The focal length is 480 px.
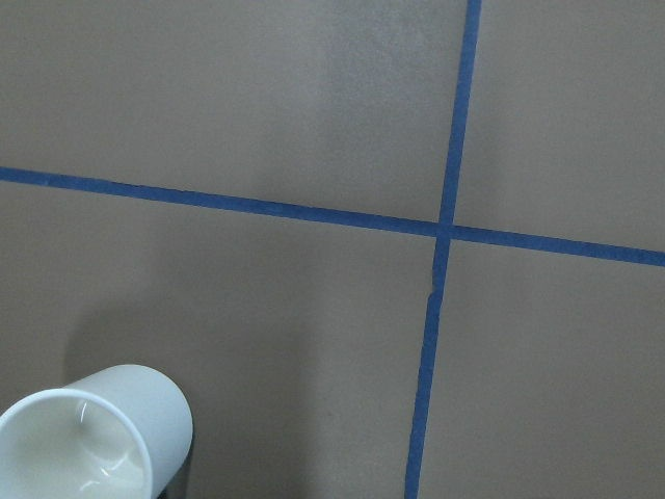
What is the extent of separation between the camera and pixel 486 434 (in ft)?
1.092

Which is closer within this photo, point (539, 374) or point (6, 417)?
point (6, 417)

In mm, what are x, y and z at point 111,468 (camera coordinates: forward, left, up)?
(338, 157, -155)

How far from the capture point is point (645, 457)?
1.080 feet

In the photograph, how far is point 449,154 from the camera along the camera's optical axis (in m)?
0.339

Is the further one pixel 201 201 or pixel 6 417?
pixel 201 201

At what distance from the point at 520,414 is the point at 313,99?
0.867 feet

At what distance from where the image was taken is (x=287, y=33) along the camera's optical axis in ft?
1.134

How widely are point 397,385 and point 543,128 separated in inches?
8.16

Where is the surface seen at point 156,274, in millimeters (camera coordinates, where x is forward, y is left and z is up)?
(344, 127, -19)

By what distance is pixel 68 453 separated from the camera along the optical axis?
324 millimetres

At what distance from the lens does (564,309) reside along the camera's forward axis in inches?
13.13

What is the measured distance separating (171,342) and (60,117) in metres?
0.183

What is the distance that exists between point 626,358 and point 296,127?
281 millimetres

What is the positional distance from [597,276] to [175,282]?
0.974 ft

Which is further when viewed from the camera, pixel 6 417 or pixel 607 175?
pixel 607 175

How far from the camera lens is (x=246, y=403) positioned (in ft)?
1.113

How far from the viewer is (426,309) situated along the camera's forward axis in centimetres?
33.7

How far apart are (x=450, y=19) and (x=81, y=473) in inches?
16.00

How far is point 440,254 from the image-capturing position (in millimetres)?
337

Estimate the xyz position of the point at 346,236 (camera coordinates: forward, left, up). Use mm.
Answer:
(340, -9, 8)
